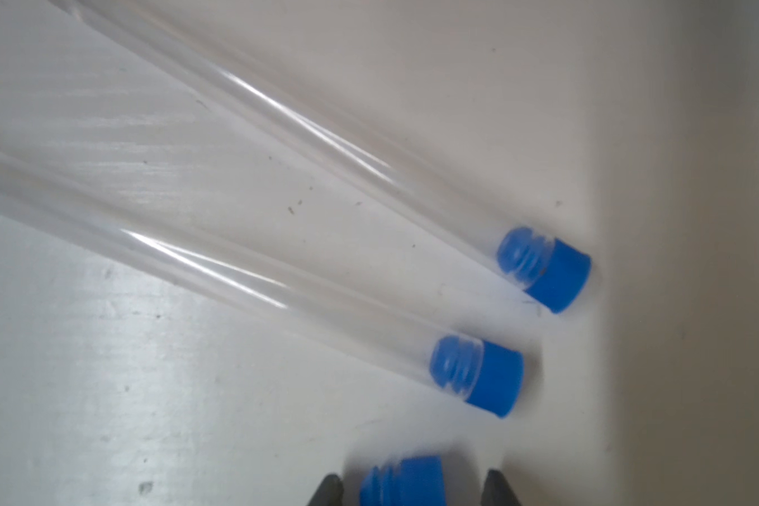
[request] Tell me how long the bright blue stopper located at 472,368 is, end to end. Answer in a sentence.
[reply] I'd say 0.023 meters.
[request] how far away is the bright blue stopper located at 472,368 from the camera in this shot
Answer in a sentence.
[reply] It's roughly 0.094 meters from the lens.
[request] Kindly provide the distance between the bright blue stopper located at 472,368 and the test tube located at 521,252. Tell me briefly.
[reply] Roughly 0.031 meters.
